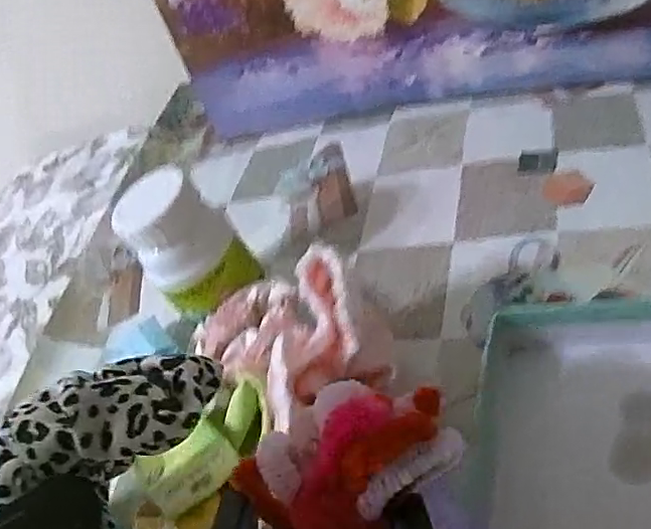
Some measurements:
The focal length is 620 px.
Input: depth from camera for the red scrunchie at (x=354, y=462)
I need it in inches. Roughly is fine. Return JSON.
Output: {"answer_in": 4}
Input: depth from camera for pixel (x=234, y=124)
I need it in inches. Roughly is fine. Return JSON.
Output: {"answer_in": 21}
Input: depth from camera for pixel (x=319, y=425)
I need it in inches. Roughly is fine. Return JSON.
Output: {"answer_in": 4}
Input: depth from camera for pixel (x=320, y=271)
I need it in inches. Roughly is fine. Return JSON.
Output: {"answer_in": 11}
Input: depth from camera for pixel (x=257, y=203)
I need it in inches. Roughly is fine. Return JSON.
Output: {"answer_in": 18}
